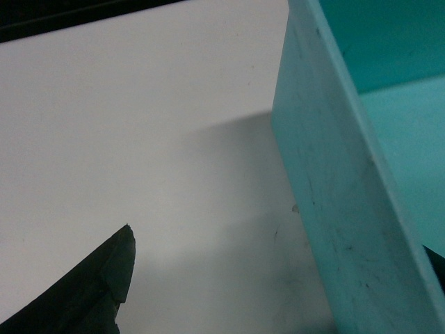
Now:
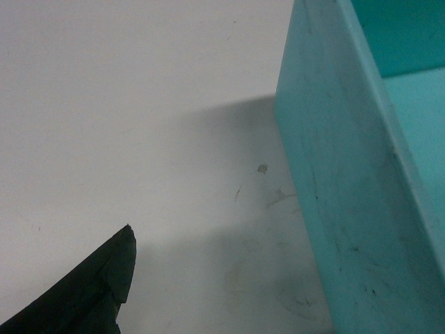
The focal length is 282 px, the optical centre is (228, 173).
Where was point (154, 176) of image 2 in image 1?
[195, 220]
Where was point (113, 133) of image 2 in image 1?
[152, 181]
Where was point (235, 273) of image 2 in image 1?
[283, 309]
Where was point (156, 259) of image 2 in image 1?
[207, 302]
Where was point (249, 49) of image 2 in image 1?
[272, 88]
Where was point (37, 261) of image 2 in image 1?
hidden
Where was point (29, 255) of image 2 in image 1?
hidden
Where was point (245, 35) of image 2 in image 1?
[266, 76]
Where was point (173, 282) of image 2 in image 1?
[225, 323]
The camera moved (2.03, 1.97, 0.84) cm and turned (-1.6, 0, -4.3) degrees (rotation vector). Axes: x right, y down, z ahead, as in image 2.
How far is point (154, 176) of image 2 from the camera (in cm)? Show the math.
Same point in image 1: (195, 220)
Lens distortion: small
Corrected for the turn = (195, 220) rotated by (1.6, 0, 4.3) degrees = (192, 209)
Shift in x = 192 - 154 = 38 px
Pixels from centre = 192 - 228 = -36 px
Depth = (focal length · move right - pixels from centre · move ahead) / shift = (282 · 2.03 - (-36) · 0.84) / 38 = (572.46 - (-30.24)) / 38 = 602.7 / 38 = 15.9 cm
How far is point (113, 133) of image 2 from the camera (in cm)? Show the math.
Same point in image 1: (152, 181)
Lens distortion: small
Corrected for the turn = (152, 181) rotated by (1.6, 0, 4.3) degrees = (152, 167)
Shift in x = 152 - 113 = 39 px
Pixels from centre = 152 - 228 = -76 px
Depth = (focal length · move right - pixels from centre · move ahead) / shift = (282 · 2.03 - (-76) · 0.84) / 39 = (572.46 - (-63.84)) / 39 = 636.3 / 39 = 16.3 cm
